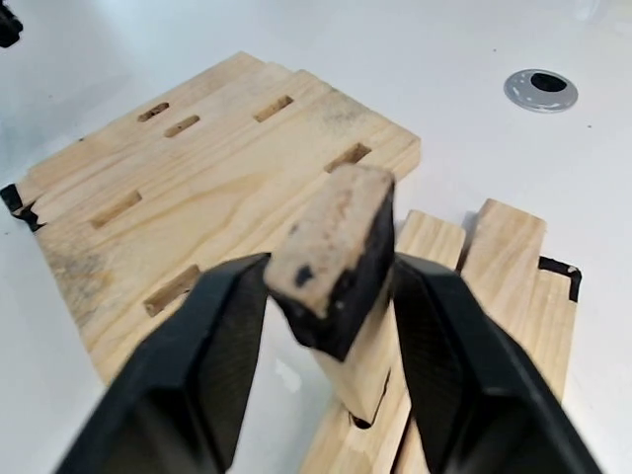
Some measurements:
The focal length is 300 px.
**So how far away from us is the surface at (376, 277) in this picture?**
3.2 in

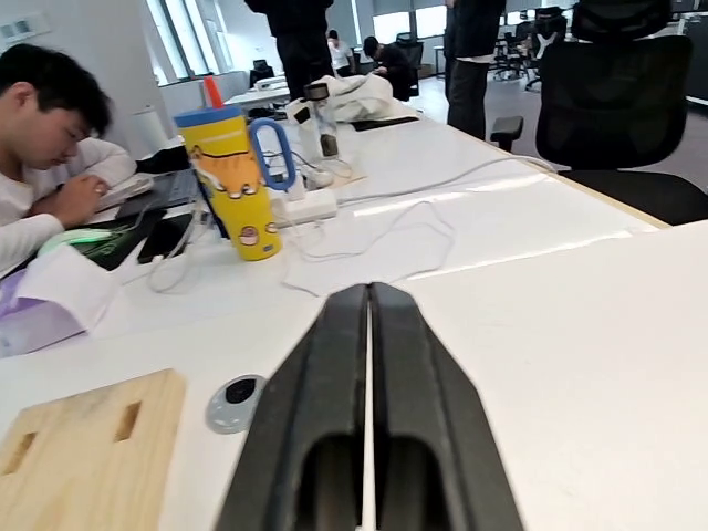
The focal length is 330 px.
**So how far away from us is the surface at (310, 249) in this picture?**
20.9 in

